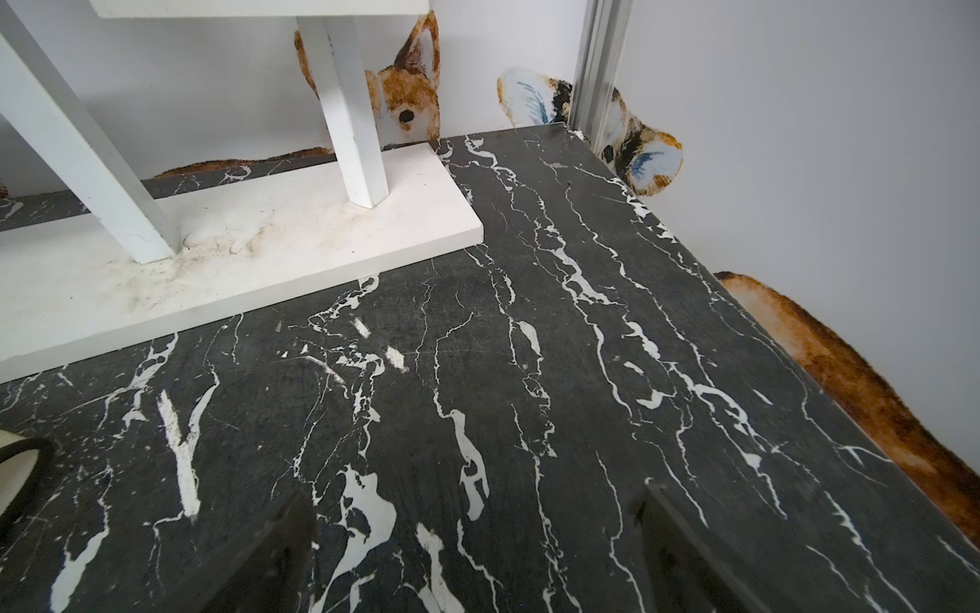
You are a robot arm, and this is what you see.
1. gripper to the stand at 239,254: go left or go right?
left
2. What's the remaining forward stroke to the stand at 239,254, in centimeters?
18.5 cm
3. How much do I need to move up or down, in my own frame, to center the gripper on the stand at 239,254, in centimeters?
up 0.8 cm
